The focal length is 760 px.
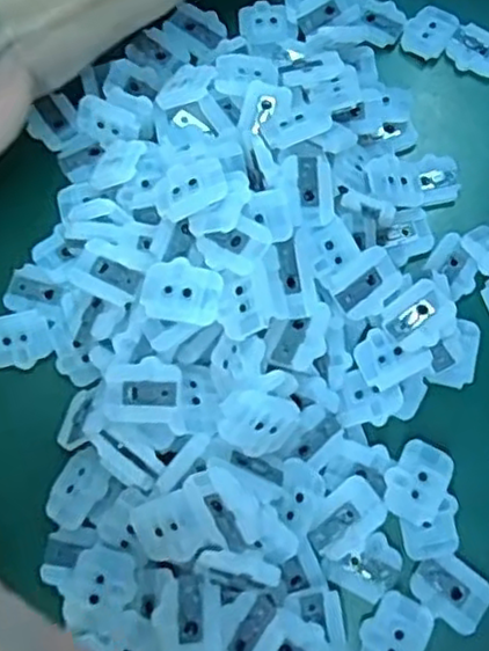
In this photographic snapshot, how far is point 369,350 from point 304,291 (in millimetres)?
29

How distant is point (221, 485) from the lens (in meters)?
0.211

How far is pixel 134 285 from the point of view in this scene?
0.231 meters

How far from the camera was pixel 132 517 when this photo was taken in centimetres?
23.1

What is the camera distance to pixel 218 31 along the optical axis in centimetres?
26.8

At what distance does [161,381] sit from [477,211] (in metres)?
0.120

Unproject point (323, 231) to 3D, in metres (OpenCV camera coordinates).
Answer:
(0.024, -0.029, 0.230)

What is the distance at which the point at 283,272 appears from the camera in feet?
0.731

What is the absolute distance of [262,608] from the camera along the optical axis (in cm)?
21.9

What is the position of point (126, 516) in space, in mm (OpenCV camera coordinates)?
(-32, 51, 232)

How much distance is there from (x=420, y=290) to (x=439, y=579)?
8.2cm

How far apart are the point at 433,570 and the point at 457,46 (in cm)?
17.3

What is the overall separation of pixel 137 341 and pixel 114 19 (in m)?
0.095

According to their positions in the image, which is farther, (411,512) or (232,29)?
(232,29)

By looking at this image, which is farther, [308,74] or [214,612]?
[308,74]

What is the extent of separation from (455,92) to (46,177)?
148mm

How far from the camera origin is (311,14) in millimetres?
258

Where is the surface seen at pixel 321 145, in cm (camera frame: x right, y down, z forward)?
(2.4, -5.7, 23.4)

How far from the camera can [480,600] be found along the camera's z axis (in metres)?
0.231

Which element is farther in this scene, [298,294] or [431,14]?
[431,14]

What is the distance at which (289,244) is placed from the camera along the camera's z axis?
0.736 ft
